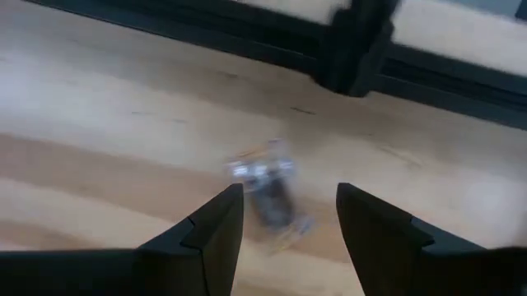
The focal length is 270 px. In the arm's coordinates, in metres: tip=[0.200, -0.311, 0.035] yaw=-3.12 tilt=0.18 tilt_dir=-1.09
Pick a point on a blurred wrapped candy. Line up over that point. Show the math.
Blurred wrapped candy: at (268, 189)
Where the gripper would land: (293, 167)
Error right in the picture ≈ -0.013 m
Error up in the picture ≈ -0.013 m
Picture right, in the arm's axes = (cos(yaw), sin(yaw)) = (cos(-3.12), sin(-3.12)) = (-1.000, -0.022)
Picture up, in the arm's axes = (-sin(yaw), cos(yaw)) = (0.022, -1.000)
Move = error right · picture right + error up · picture up = -0.013 · (-1.000, -0.022) + (-0.013) · (0.022, -1.000) = (0.013, 0.013) m
New position = tip + move = (0.200, -0.311) + (0.013, 0.013) = (0.213, -0.298) m
Length of the move = √(0.013² + 0.013²) = 0.018 m
Already lined up (within 0.02 m)? 0.018 < 0.02, so yes
